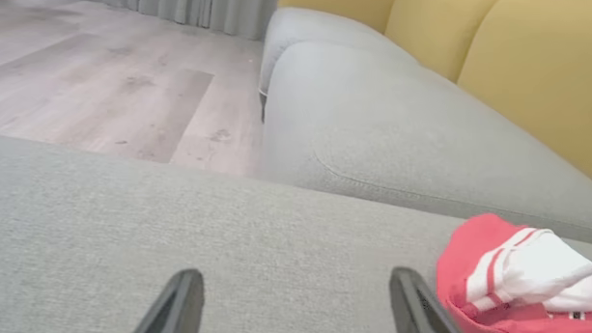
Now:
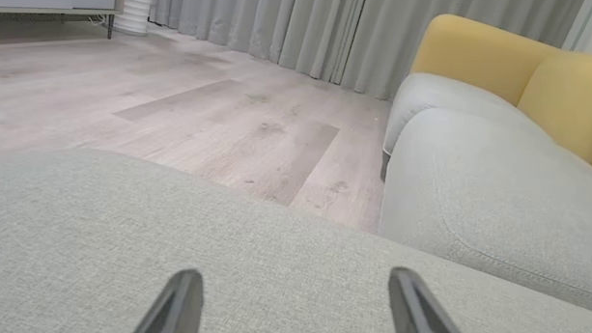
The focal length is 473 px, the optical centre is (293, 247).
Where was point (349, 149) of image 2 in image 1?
[226, 95]
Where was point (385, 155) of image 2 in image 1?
[262, 97]
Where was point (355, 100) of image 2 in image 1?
[228, 43]
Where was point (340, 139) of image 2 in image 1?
[215, 85]
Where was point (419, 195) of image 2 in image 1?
[290, 131]
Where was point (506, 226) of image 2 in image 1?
[373, 149]
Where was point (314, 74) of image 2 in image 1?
[179, 19]
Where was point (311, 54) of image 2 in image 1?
out of view
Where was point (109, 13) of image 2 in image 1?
out of view
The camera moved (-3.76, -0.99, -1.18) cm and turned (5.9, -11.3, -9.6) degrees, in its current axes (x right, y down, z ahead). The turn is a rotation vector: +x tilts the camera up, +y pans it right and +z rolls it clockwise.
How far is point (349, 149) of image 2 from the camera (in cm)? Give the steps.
In image 1: (226, 95)
Lens distortion: small
Without the rotation = (226, 95) rotated by (-5.9, 11.3, 9.6) degrees = (341, 147)
Shift in x = 341 − 349 = -8 px, too small to triangulate
Depth by eye ≈ 208.7 cm
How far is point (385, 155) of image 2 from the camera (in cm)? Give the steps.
In image 1: (262, 97)
Lens distortion: small
Without the rotation = (262, 97) rotated by (-5.9, 11.3, 9.6) degrees = (376, 152)
Shift in x = 376 − 385 = -9 px, too small to triangulate
Depth by eye ≈ 184.4 cm
